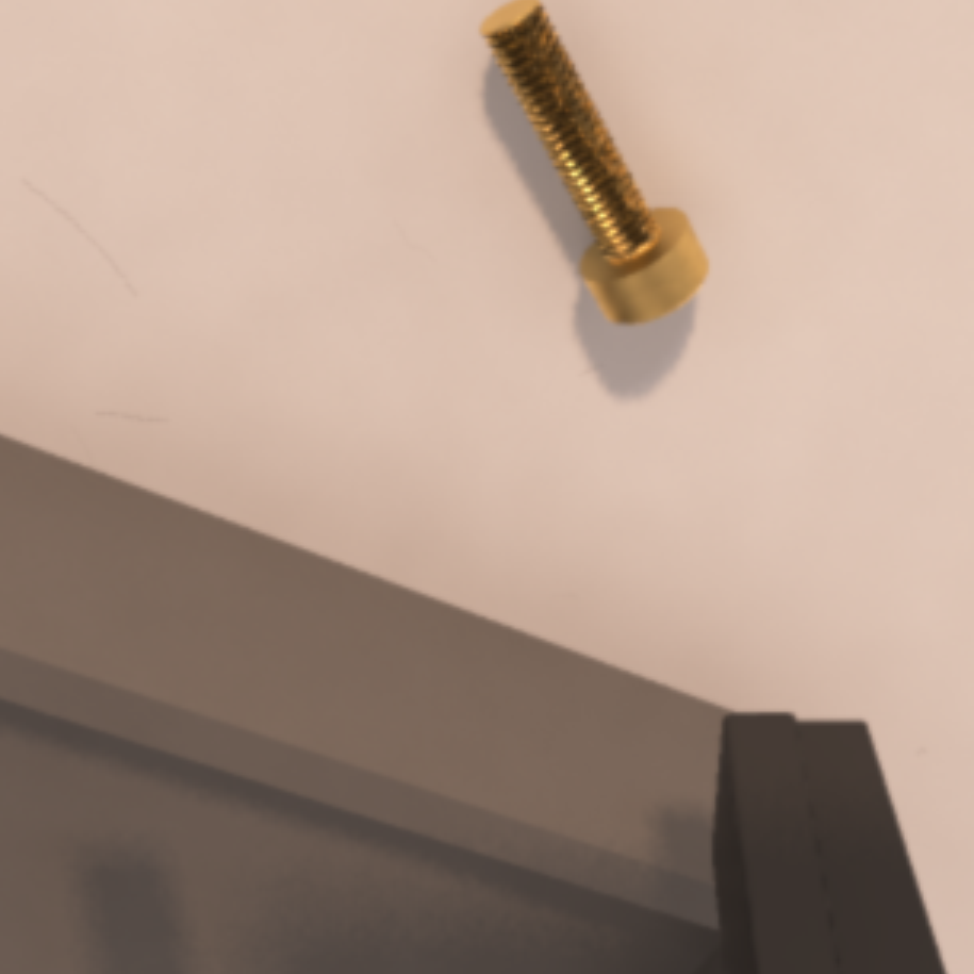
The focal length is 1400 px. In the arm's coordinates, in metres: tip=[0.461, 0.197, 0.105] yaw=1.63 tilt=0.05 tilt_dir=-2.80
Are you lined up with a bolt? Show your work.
Bolt: pixel (630, 237)
Where the gripper would land: (393, 409)
Gap right in the image ≈ 0.024 m
Gap up in the image ≈ 0.025 m
Image right, in the arm's axes = (cos(yaw), sin(yaw)) = (cos(1.63), sin(1.63)) = (-0.059, 0.998)
Image up, in the arm's axes = (-sin(yaw), cos(yaw)) = (-0.998, -0.059)
Move = gap right × image right + gap up × image up = 0.024 × (-0.059, 0.998) + 0.025 × (-0.998, -0.059) = (-0.026, 0.022) m
New position = tip + move = (0.461, 0.197) + (-0.026, 0.022) = (0.435, 0.219) m
Distance to move = √((-0.026)² + 0.022²) = 0.034 m
Lined up (within 0.02 m)? 0.034 ≥ 0.02, so no
